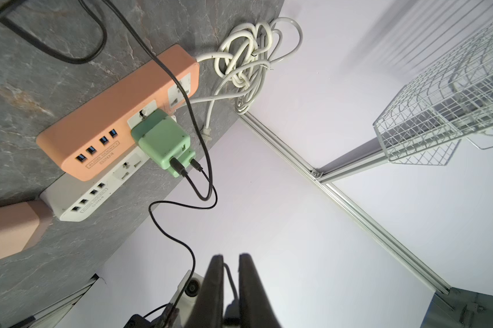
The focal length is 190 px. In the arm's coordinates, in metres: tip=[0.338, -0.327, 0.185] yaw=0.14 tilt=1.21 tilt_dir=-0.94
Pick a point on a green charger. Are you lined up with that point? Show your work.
Green charger: at (161, 138)
Where the gripper would land if it went straight down: (1, 55)
Gap right in the picture ≈ 0.019 m
Gap up in the picture ≈ -0.090 m
Picture right, in the arm's axes = (cos(yaw), sin(yaw)) = (cos(0.14), sin(0.14)) = (0.990, 0.140)
Picture up, in the arm's axes = (-sin(yaw), cos(yaw)) = (-0.140, 0.990)
Move = gap right · picture right + gap up · picture up = 0.019 · (0.990, 0.140) + (-0.090) · (-0.140, 0.990) = (0.031, -0.086) m
Target = tip + move = (0.338, -0.327) + (0.031, -0.086) = (0.369, -0.413) m
Distance to move = √(0.031² + (-0.086)²) = 0.091 m
Lined up (within 0.02 m)? 0.091 ≥ 0.02, so no
